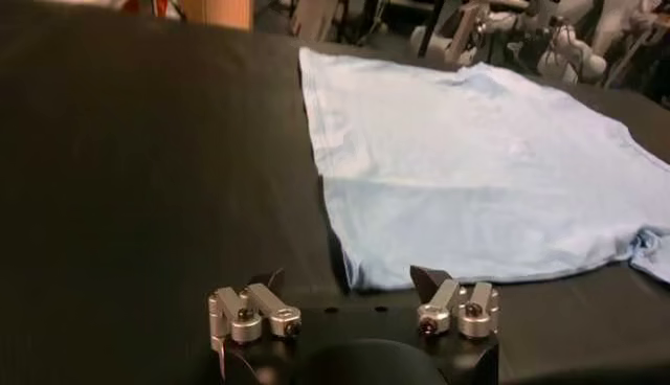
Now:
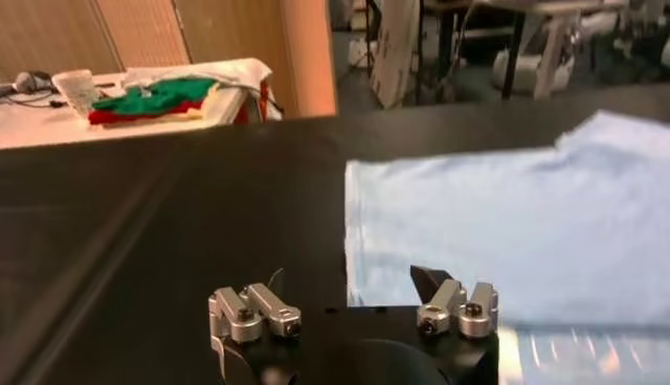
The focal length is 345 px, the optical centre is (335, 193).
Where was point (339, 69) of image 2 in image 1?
[259, 1]
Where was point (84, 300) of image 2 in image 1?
out of view
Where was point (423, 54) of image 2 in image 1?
[348, 8]
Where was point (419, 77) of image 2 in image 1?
[340, 30]
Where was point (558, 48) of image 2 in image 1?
[467, 32]
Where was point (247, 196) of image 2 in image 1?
[124, 92]
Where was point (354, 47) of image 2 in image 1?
out of view
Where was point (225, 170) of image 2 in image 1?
[98, 58]
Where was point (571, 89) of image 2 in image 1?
hidden
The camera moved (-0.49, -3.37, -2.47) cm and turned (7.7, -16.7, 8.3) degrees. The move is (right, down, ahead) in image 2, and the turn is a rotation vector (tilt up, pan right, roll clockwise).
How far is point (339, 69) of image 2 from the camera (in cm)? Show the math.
Same point in image 1: (259, 1)
Lens distortion: small
Corrected for the turn = (259, 1) rotated by (-7.7, 16.7, -8.3) degrees = (341, 67)
Disparity in x = 341 − 339 = 2 px, too small to triangulate
Estimated depth ≈ 373.6 cm
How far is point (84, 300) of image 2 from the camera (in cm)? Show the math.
Same point in image 1: out of view, so can't triangulate
Estimated depth ≈ 34.0 cm
